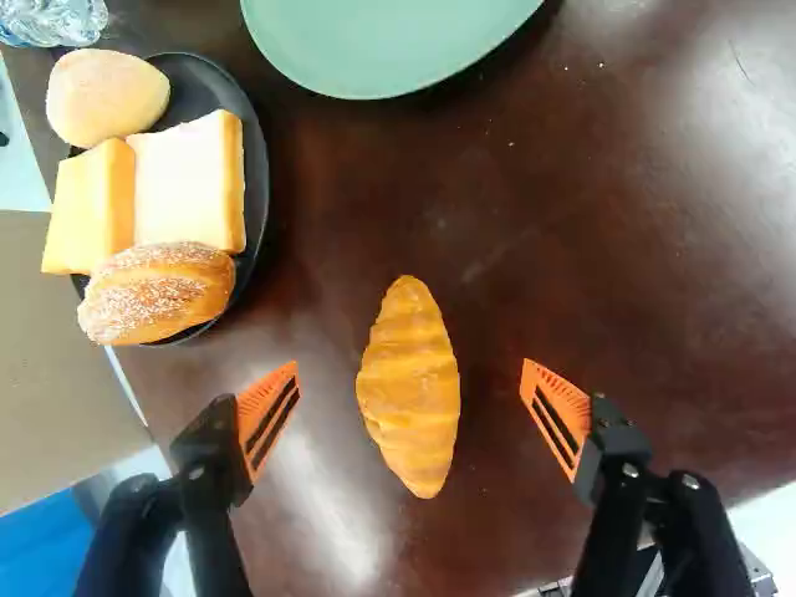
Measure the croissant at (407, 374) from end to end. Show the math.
Physical size ≈ 13.4 cm
Opposite edges: (407, 276), (407, 488)
Size in the image = 488 − 276 = 212 px
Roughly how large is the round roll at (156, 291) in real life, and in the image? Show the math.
Physical size ≈ 10.6 cm
Opposite edges: (82, 301), (234, 282)
Size in the image = √((234 − 82)² + (301 − 282)²) = 153 px
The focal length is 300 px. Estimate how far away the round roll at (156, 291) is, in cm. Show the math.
Distance = focal length × physical size / size in the image = 300 × 10.6 / 153 = 20.8 cm
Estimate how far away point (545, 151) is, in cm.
18.7
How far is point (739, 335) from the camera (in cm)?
16.3
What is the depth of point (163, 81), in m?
0.246
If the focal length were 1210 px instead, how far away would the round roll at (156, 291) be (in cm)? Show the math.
Distance = focal length × physical size / size in the image = 1210 × 10.6 / 153 = 83.8 cm
